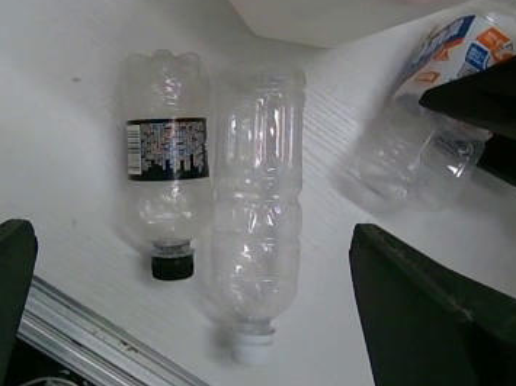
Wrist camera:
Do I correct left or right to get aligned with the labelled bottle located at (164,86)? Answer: Left
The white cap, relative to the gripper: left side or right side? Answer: Right
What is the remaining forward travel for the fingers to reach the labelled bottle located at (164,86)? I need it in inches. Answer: Around 7.9 inches
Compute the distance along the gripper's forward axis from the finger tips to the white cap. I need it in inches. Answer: Around 2.9 inches
